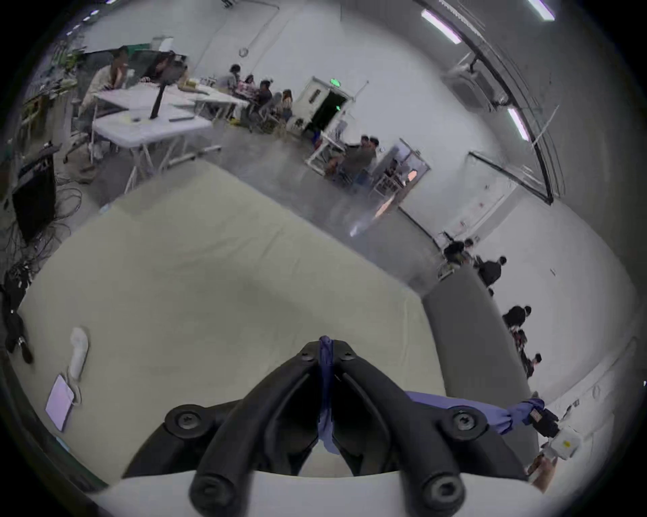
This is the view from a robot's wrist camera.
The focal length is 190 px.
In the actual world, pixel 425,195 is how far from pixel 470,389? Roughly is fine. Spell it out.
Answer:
seven hundred twenty-seven centimetres
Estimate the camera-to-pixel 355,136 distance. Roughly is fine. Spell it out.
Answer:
five hundred forty-six centimetres
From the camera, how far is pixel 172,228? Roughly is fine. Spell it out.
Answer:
fifty-eight centimetres
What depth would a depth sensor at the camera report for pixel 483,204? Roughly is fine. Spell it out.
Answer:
five hundred sixty-eight centimetres
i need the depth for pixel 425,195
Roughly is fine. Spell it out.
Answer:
six hundred forty-eight centimetres
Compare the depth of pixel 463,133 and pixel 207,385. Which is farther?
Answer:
pixel 463,133
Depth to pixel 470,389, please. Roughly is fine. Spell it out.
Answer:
seventy-two centimetres
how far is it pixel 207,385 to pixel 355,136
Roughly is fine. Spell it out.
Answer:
six hundred eighty-six centimetres
